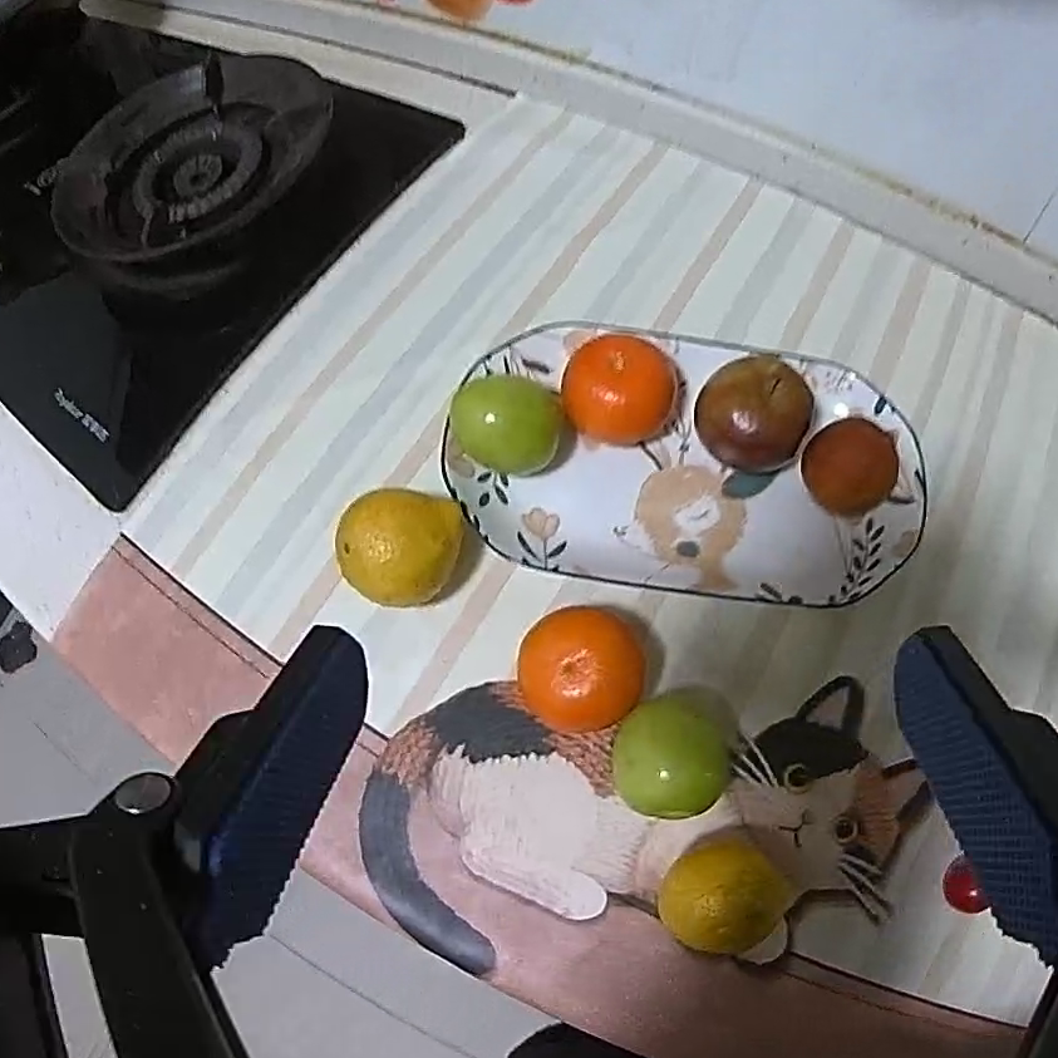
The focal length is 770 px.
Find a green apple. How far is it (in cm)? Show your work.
Position in the image: (506, 426)
Opposite edges: (448, 423), (572, 423)
Size in the image = 572 - 448 = 124 px
True size: about 6.7 cm
Depth = focal length * true size / size in the image = 770 * 6.7 / 124 = 41.6 cm
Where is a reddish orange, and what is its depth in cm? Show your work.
Position in the image: (851, 463)
Opposite edges: (829, 426), (875, 508)
Size in the image = sqrt((875 - 829)^2 + (508 - 426)^2) = 94 px
True size: about 5.2 cm
Depth = focal length * true size / size in the image = 770 * 5.2 / 94 = 42.6 cm
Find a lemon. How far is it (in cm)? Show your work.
Position in the image: (399, 545)
Opposite edges: (385, 607), (414, 490)
Size in the image = sqrt((414 - 385)^2 + (607 - 490)^2) = 121 px
True size: about 6.1 cm
Depth = focal length * true size / size in the image = 770 * 6.1 / 121 = 38.8 cm
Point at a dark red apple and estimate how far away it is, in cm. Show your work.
Position in the image: (751, 413)
Opposite edges: (724, 465), (782, 361)
Size in the image = sqrt((782 - 724)^2 + (465 - 361)^2) = 119 px
True size: about 6.5 cm
Depth = focal length * true size / size in the image = 770 * 6.5 / 119 = 42.1 cm
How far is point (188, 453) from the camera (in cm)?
43.4
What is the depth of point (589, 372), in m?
0.42
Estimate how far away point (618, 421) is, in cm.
41.6
